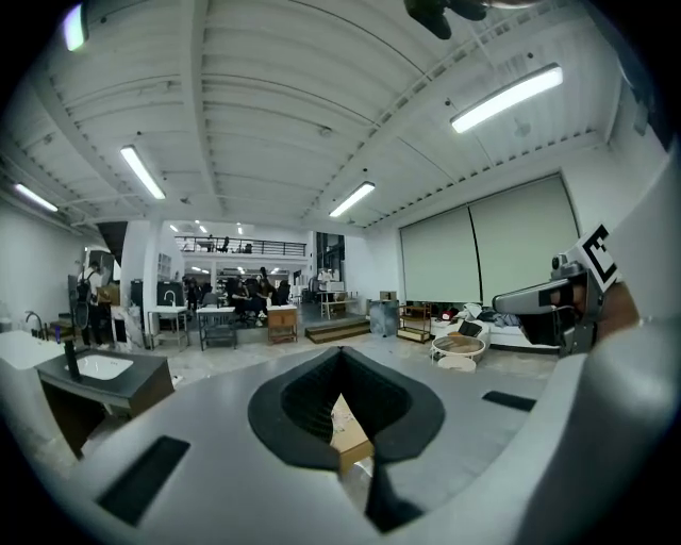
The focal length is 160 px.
<question>Along the optical axis, what's the offset from the point at (384, 145) to the point at (221, 309)? Measure in m. Just the number.</question>
<answer>1.23</answer>
<question>Along the optical axis, what's the offset from the point at (447, 186) to the point at (364, 224)? Measure in m. Just the number.</question>
<answer>1.99</answer>
<question>Along the optical axis, what's the offset from the point at (304, 130) to the point at (445, 201)? Measure in m. Just the number.</question>
<answer>1.26</answer>
<question>Say the depth of the point at (477, 253). Measure in m. Just the number.</question>
<answer>2.38</answer>
<question>How far is the point at (445, 201) located from the point at (447, 186)? Measure in m. Just the number.</question>
<answer>0.31</answer>
<question>How far is the point at (364, 224) located from the point at (304, 130)? Measure in m. Just the number.</question>
<answer>3.25</answer>
